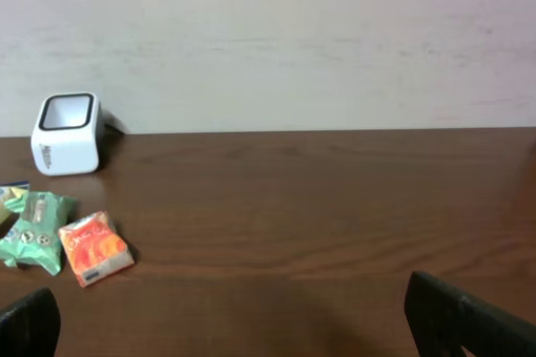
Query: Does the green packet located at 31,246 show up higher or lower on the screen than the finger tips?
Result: The green packet located at 31,246 is higher in the image.
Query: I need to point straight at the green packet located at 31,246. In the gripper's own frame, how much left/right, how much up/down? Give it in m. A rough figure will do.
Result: Aligning the claw with the green packet located at 31,246 in the gripper frame takes 0.19 m left and 0.11 m down.
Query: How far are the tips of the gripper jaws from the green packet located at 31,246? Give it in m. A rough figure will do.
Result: The fingertips are 0.30 m from the green packet located at 31,246.
